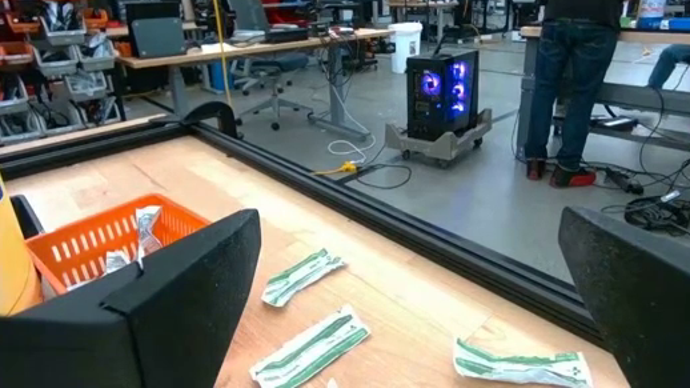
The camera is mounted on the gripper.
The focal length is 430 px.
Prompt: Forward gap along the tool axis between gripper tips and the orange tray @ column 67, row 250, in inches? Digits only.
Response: 8.3

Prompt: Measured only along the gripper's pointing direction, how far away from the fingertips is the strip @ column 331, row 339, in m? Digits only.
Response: 0.154

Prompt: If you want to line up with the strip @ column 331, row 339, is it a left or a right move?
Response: left

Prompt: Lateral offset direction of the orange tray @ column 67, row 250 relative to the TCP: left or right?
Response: left

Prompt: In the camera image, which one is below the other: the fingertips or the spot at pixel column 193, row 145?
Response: the fingertips

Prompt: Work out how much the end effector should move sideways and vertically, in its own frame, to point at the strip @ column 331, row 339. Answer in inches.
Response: 1.5 left, 7.5 down

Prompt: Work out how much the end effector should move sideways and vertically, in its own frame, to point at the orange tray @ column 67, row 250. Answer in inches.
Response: 10.4 left, 5.9 down

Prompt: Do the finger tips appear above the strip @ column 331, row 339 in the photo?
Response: yes

